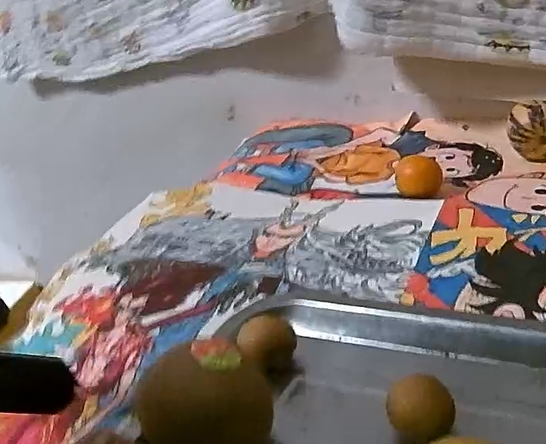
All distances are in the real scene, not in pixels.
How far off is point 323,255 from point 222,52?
327 millimetres

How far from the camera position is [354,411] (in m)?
0.247

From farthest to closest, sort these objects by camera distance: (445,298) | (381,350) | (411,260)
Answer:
(411,260) → (445,298) → (381,350)

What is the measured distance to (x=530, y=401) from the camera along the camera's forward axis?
0.225 m

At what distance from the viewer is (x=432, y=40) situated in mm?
443

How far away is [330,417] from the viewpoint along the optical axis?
24.8cm

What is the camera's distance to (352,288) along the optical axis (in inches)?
13.32

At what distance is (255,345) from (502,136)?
0.327m

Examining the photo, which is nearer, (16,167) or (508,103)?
(508,103)

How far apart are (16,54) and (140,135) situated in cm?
23.3

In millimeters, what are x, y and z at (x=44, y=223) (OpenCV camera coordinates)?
(-389, -10, 941)

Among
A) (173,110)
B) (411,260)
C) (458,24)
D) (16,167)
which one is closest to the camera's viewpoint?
(411,260)

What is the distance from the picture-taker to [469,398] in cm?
23.7

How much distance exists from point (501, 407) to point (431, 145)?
322 millimetres

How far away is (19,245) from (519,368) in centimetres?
97.8

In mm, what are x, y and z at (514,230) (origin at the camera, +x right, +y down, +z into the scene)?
(155, 2, 354)

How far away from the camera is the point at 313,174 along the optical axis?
0.500 m

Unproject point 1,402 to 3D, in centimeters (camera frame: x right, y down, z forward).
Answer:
(-8.5, 5.1, 16.0)

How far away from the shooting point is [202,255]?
1.324ft

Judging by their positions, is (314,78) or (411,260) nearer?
(411,260)

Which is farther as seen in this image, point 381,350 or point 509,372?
point 381,350

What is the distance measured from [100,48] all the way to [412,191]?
45.3 cm

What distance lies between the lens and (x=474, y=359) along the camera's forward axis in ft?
0.847
